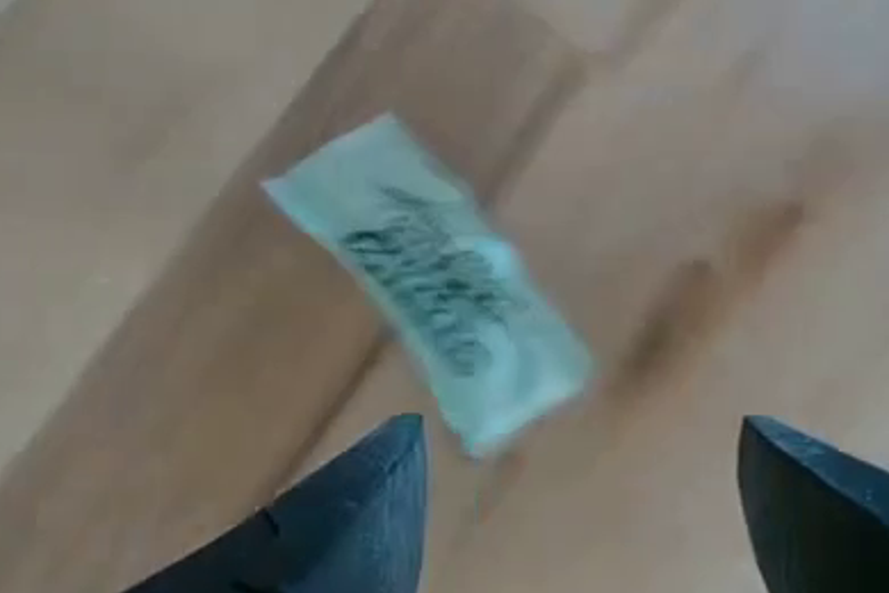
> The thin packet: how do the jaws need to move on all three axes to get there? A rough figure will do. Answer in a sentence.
You'd move 3 cm left, 1 cm up and 3 cm forward.
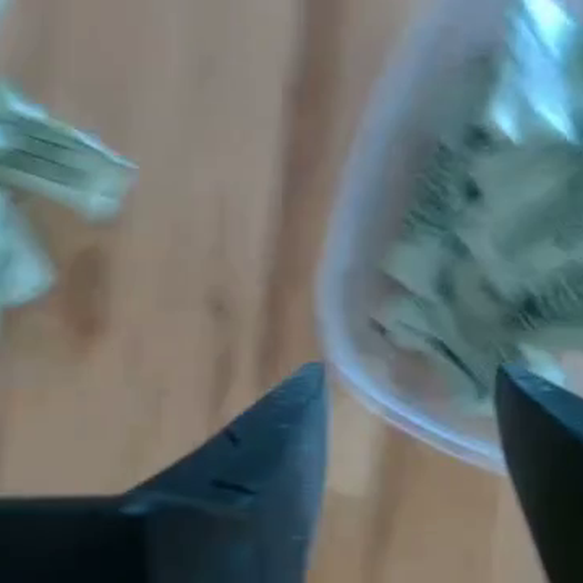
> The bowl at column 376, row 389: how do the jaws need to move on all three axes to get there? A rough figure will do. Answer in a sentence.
You'd move 1 cm left, 4 cm down and 6 cm forward.
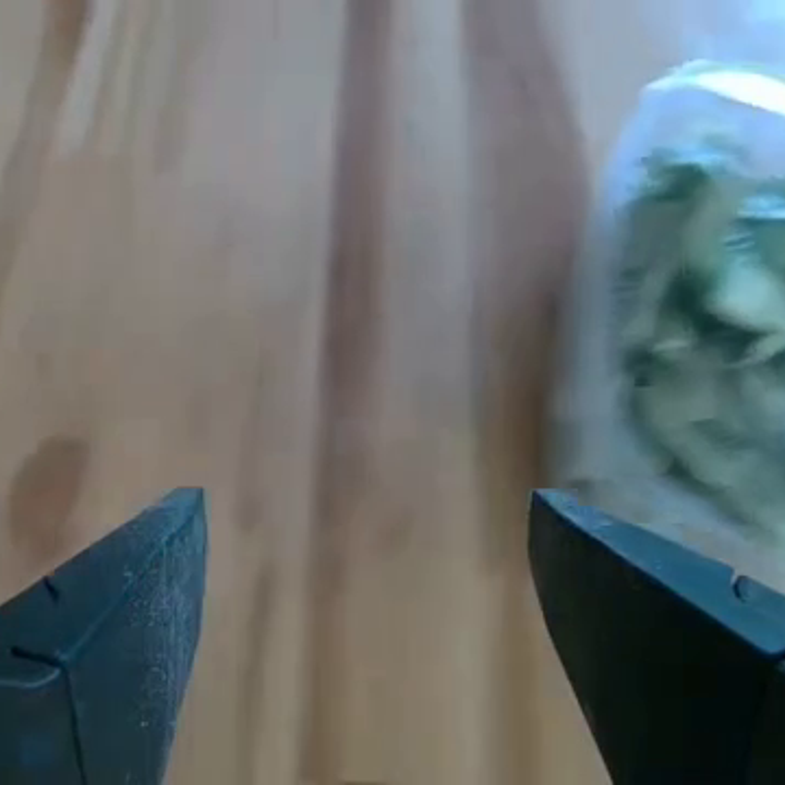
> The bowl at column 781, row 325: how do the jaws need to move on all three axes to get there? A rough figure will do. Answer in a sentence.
You'd move 10 cm right, 1 cm up and 7 cm forward.
